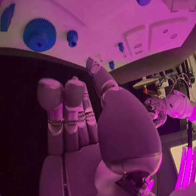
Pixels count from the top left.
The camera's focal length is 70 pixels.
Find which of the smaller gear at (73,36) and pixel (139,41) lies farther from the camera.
Pixel (139,41) is further away.
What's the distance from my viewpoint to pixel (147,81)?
That's 1.394 meters.
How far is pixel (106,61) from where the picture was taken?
The camera is 0.253 meters from pixel (106,61).
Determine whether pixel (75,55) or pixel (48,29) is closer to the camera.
That's pixel (48,29).
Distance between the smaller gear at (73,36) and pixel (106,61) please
Best guess: 0.160 meters.
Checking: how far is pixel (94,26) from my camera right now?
0.112 meters.
